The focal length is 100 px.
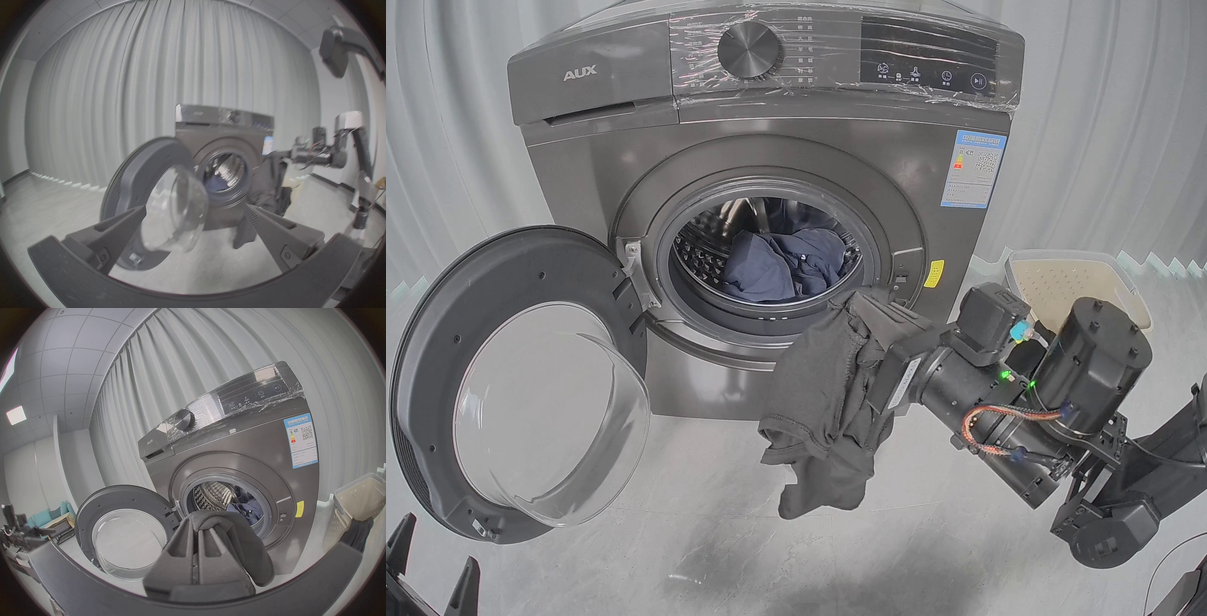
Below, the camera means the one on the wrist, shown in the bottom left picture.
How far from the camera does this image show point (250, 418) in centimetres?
19.7

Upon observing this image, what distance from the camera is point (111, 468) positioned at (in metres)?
2.063

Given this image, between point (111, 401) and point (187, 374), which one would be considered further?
point (111, 401)

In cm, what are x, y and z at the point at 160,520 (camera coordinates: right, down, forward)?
(-12.9, 23.3, 36.9)

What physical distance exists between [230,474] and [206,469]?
75mm

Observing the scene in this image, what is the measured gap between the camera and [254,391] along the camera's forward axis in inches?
6.76

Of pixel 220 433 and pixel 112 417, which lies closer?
pixel 220 433

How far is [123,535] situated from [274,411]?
536 millimetres

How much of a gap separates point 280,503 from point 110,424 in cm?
247.0

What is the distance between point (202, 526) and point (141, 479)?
4.926 feet

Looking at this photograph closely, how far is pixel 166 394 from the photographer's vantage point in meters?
0.867

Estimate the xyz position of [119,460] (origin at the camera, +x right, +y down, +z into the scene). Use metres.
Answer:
(-1.327, -0.022, 1.660)

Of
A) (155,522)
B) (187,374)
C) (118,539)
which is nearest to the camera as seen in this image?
(118,539)

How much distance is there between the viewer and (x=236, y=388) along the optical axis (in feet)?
0.631

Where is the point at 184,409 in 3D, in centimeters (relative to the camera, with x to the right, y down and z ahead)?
(-2.3, -14.3, 26.3)

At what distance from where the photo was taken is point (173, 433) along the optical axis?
0.310 m

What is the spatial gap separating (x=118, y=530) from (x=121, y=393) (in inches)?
73.10

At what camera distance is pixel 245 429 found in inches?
8.32

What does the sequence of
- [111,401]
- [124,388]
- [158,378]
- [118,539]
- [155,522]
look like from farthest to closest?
[111,401]
[124,388]
[158,378]
[155,522]
[118,539]

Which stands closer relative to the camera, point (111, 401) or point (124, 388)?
point (124, 388)

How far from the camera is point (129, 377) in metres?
1.068

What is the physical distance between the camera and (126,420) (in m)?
1.273

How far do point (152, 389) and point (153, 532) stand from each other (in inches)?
48.14
